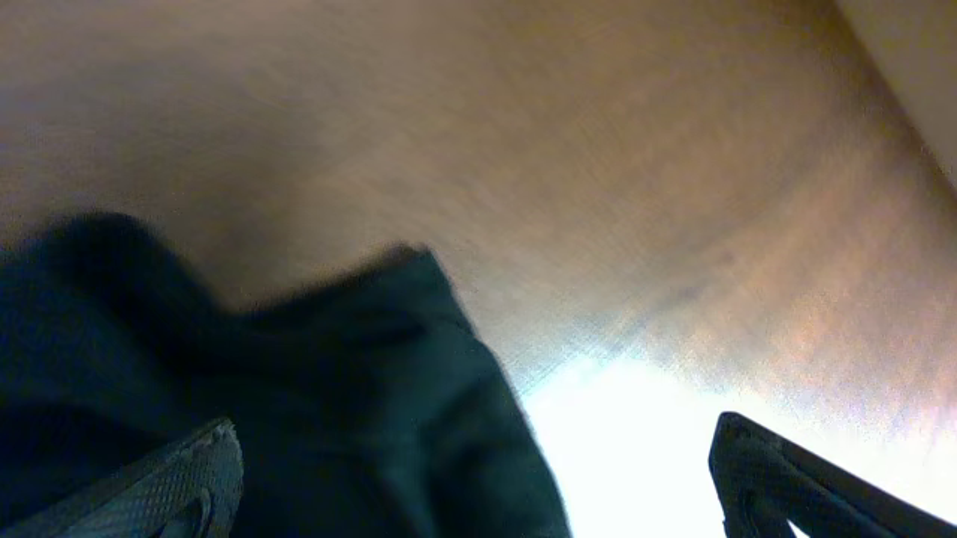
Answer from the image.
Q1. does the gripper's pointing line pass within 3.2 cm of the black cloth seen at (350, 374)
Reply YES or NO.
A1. NO.

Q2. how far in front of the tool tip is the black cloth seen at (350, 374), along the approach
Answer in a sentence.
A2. Depth-wise, along the approach, the black cloth seen at (350, 374) lies in front of the fingers by 3.3 in.

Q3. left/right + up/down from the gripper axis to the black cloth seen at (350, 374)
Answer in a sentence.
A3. The alignment correction needed for the black cloth seen at (350, 374) in the gripper's frame is 2.0 in to the left and 2.0 in down.

